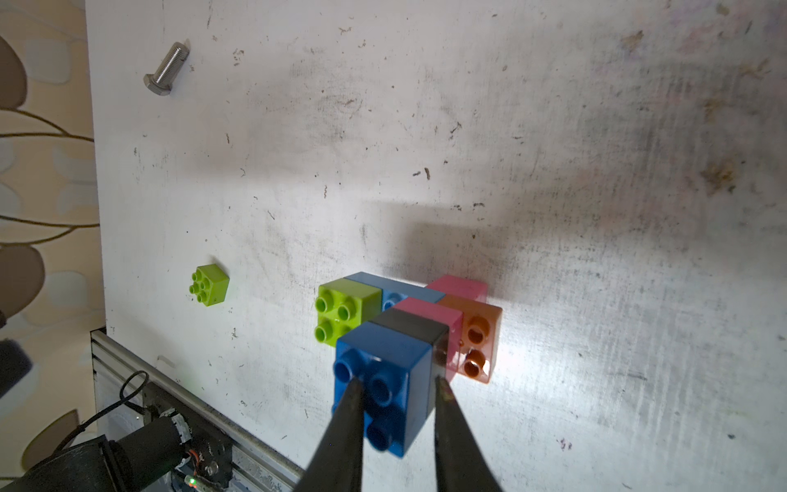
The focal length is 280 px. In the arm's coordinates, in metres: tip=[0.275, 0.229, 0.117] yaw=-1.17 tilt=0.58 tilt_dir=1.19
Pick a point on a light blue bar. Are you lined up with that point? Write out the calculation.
Light blue bar: pixel (391, 285)
Spot straight below the gripper: (402, 396)
Error right in the picture ≈ -0.045 m
Error up in the picture ≈ 0.016 m
Picture right, in the arm's axes = (cos(yaw), sin(yaw)) = (cos(-1.17), sin(-1.17)) = (0.390, -0.921)
Picture up, in the arm's axes = (-sin(yaw), cos(yaw)) = (0.921, 0.390)
Move = error right * picture right + error up * picture up = -0.045 * (0.390, -0.921) + 0.016 * (0.921, 0.390) = (-0.003, 0.048) m
New position = tip + move = (0.275, 0.229) + (-0.003, 0.048) = (0.272, 0.277) m
Length of the move = sqrt((-0.003)^2 + 0.048^2) = 0.048 m
Lined up (within 0.02 m)? 0.048 >= 0.02, so no
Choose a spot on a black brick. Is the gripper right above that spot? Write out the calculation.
Black brick: pixel (411, 327)
Spot straight below the gripper: (402, 396)
Error right in the picture ≈ -0.009 m, after correcting for the viewing angle (in raw pixels, the point is right of the landing spot)
Error up in the picture ≈ 0.012 m
Picture right, in the arm's axes = (cos(yaw), sin(yaw)) = (cos(-1.17), sin(-1.17)) = (0.390, -0.921)
Picture up, in the arm's axes = (-sin(yaw), cos(yaw)) = (0.921, 0.390)
Move = error right * picture right + error up * picture up = -0.009 * (0.390, -0.921) + 0.012 * (0.921, 0.390) = (0.008, 0.013) m
New position = tip + move = (0.275, 0.229) + (0.008, 0.013) = (0.283, 0.242) m
Length of the move = sqrt(0.008^2 + 0.013^2) = 0.015 m
Lined up (within 0.02 m)? 0.015 < 0.02, so yes
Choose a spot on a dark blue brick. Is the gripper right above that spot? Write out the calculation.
Dark blue brick: pixel (383, 371)
Spot straight below the gripper: (402, 396)
Error right in the picture ≈ -0.007 m
Error up in the picture ≈ 0.007 m
Picture right, in the arm's axes = (cos(yaw), sin(yaw)) = (cos(-1.17), sin(-1.17)) = (0.390, -0.921)
Picture up, in the arm's axes = (-sin(yaw), cos(yaw)) = (0.921, 0.390)
Move = error right * picture right + error up * picture up = -0.007 * (0.390, -0.921) + 0.007 * (0.921, 0.390) = (0.004, 0.009) m
New position = tip + move = (0.275, 0.229) + (0.004, 0.009) = (0.279, 0.238) m
Length of the move = sqrt(0.004^2 + 0.009^2) = 0.010 m
Lined up (within 0.02 m)? 0.010 < 0.02, so yes
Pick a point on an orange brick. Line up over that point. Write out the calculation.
Orange brick: pixel (480, 335)
Spot straight below the gripper: (402, 396)
Error right in the picture ≈ 0.016 m
Error up in the picture ≈ -0.001 m
Picture right, in the arm's axes = (cos(yaw), sin(yaw)) = (cos(-1.17), sin(-1.17)) = (0.390, -0.921)
Picture up, in the arm's axes = (-sin(yaw), cos(yaw)) = (0.921, 0.390)
Move = error right * picture right + error up * picture up = 0.016 * (0.390, -0.921) + (-0.001) * (0.921, 0.390) = (0.005, -0.015) m
New position = tip + move = (0.275, 0.229) + (0.005, -0.015) = (0.280, 0.214) m
Length of the move = sqrt(0.005^2 + (-0.015)^2) = 0.016 m
Lined up before the move (within 0.02 m)? 0.016 < 0.02, so yes
